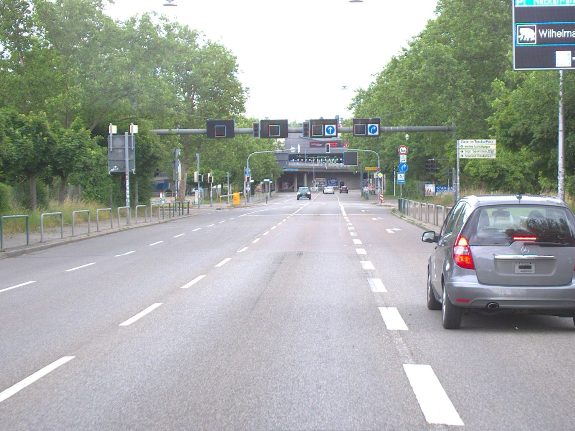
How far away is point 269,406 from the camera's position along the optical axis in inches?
358

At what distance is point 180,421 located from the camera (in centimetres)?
848

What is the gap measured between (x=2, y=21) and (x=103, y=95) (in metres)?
6.81

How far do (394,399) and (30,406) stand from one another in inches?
107

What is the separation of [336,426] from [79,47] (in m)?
59.9

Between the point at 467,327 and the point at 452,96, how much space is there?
196 ft

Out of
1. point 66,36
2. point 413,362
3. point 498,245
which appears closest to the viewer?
point 413,362

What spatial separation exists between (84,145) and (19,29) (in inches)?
699

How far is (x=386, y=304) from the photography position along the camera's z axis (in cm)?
1752

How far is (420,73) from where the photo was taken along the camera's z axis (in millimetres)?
74219

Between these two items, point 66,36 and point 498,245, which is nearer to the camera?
point 498,245

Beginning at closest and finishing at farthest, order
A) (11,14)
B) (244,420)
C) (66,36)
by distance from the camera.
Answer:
(244,420)
(11,14)
(66,36)

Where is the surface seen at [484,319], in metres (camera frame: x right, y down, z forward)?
(2.18, 1.14, 13.58)

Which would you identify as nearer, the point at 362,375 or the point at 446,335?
the point at 362,375

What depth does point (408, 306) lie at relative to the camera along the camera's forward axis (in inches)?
684

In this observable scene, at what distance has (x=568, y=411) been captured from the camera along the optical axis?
29.6 feet

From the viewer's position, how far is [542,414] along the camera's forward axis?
28.8 ft

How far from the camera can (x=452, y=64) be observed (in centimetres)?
7127

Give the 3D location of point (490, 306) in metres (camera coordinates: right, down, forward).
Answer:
(2.16, 0.97, 13.14)

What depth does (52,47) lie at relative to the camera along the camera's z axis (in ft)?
249

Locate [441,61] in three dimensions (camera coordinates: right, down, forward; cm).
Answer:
(903, -902, 7226)

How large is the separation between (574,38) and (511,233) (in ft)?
91.3

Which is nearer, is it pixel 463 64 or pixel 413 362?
pixel 413 362
